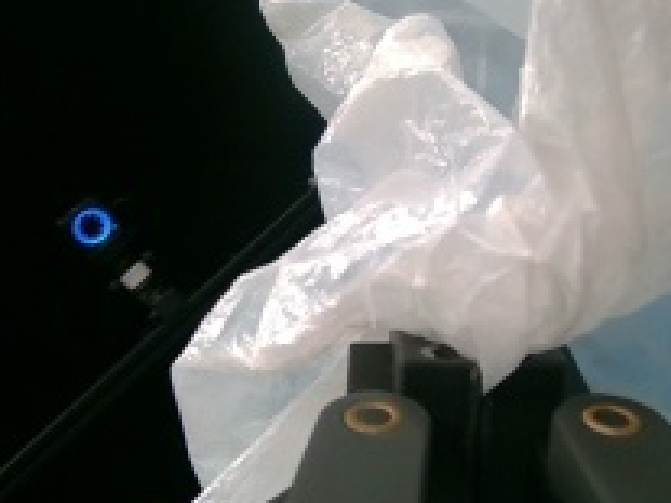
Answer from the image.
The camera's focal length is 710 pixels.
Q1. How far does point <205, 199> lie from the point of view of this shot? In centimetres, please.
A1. 111.2

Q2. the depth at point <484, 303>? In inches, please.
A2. 3.6

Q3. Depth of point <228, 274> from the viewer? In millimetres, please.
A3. 1115

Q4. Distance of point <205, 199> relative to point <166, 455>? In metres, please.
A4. 0.394

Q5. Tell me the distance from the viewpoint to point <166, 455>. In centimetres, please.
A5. 108.0

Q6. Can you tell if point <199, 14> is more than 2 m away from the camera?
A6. No.

